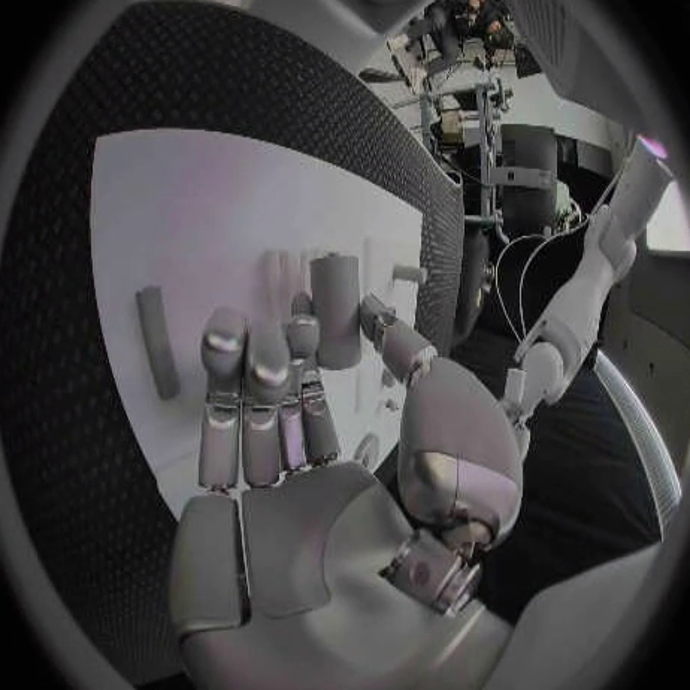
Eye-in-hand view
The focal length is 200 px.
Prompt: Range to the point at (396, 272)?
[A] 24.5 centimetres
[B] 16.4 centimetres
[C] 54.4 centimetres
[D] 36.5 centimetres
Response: A

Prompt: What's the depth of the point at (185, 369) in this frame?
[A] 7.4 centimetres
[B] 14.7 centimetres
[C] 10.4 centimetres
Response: C

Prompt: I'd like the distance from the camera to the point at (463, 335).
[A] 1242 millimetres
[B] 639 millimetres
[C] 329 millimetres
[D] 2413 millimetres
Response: A

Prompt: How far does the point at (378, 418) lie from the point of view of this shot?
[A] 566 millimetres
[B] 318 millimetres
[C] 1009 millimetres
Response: B

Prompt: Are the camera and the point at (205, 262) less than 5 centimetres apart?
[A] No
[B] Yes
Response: A

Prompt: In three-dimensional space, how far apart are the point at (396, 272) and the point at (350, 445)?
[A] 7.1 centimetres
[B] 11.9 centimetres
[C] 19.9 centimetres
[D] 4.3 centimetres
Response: C

